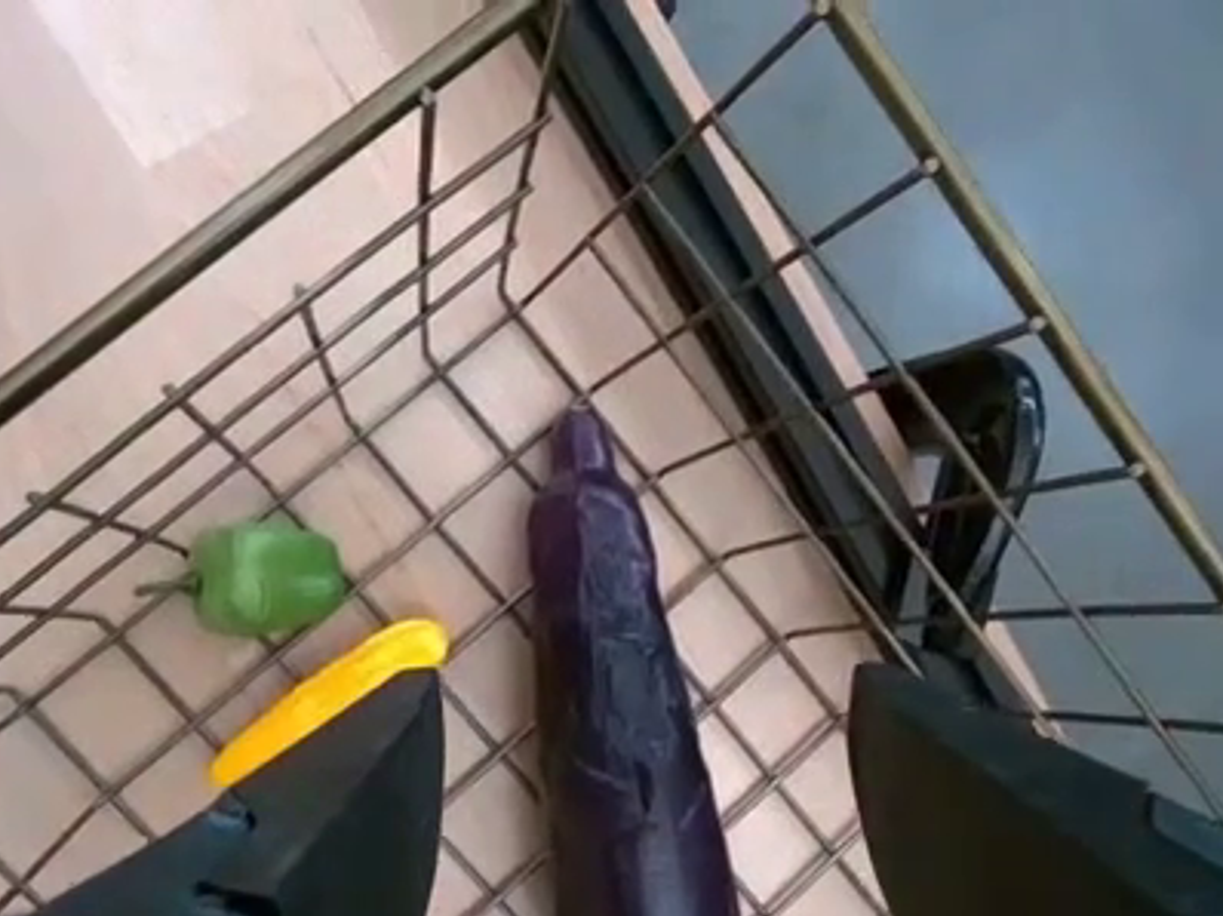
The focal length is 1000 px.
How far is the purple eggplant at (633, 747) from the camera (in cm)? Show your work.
Real size ≈ 3.8 cm
Opposite edges: (541, 760), (699, 739)
Size in the image = √((699 - 541)² + (760 - 739)²) = 159 px
Depth = focal length · real size / size in the image = 1000 · 3.8 / 159 = 23.9 cm
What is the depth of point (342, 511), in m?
0.250
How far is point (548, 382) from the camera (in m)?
0.260
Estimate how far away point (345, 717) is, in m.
0.092
